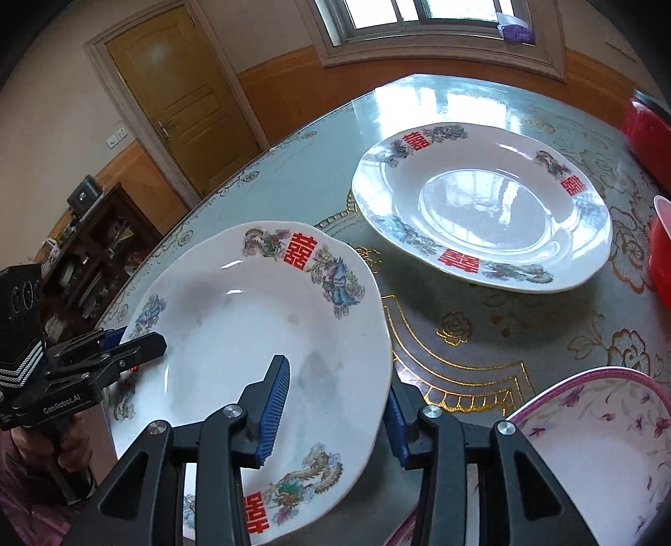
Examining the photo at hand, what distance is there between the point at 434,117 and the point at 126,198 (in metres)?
1.884

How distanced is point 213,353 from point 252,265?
0.068 meters

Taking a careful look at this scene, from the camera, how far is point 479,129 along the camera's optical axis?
183 millimetres

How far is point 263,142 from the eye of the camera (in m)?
2.266

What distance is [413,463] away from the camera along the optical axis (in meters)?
0.063

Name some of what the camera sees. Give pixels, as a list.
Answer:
- wooden door (180, 92)

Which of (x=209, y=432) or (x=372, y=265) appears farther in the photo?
(x=372, y=265)

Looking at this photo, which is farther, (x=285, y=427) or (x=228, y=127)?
(x=228, y=127)

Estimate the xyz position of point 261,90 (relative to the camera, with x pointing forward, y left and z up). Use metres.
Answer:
(1.669, 0.594, 1.755)

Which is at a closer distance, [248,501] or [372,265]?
[248,501]

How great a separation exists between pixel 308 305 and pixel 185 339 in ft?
0.348

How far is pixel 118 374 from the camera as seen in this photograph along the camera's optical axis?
12.8 centimetres

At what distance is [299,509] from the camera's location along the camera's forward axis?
73 millimetres

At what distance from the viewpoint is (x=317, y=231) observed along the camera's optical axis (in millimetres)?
152

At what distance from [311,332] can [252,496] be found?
9.2 centimetres

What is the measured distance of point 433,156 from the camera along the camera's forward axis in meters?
0.194

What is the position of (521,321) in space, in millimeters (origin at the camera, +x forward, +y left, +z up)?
(122, -114, -17)

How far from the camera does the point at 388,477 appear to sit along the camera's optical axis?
0.101 meters
